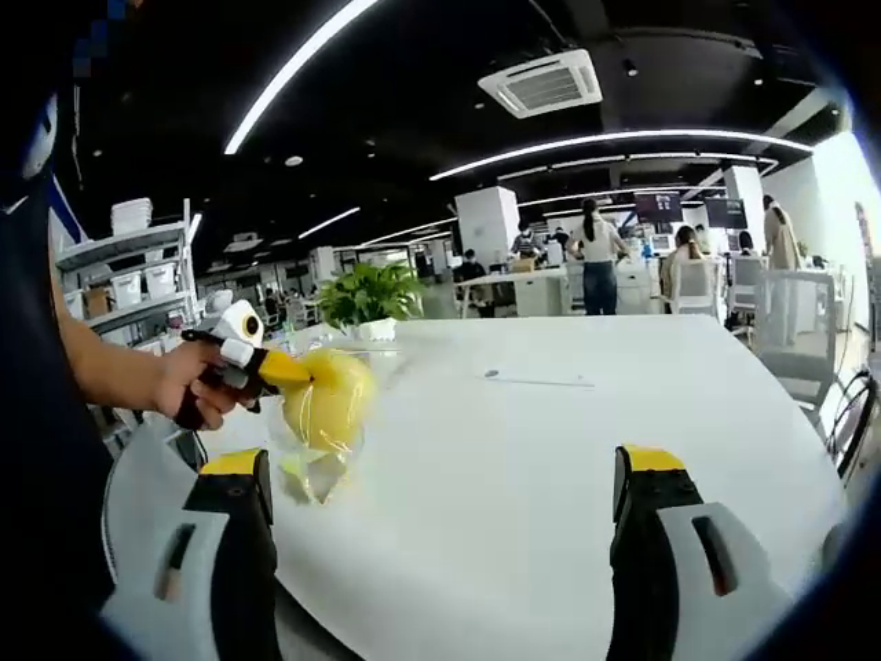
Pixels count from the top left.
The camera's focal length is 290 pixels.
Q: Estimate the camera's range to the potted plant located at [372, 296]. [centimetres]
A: about 90.6 centimetres
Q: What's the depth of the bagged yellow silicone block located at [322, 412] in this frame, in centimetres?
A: about 20.5 centimetres
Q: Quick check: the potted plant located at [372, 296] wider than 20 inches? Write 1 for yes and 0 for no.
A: 0
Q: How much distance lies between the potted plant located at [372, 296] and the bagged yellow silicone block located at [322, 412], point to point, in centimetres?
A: about 73.1 centimetres
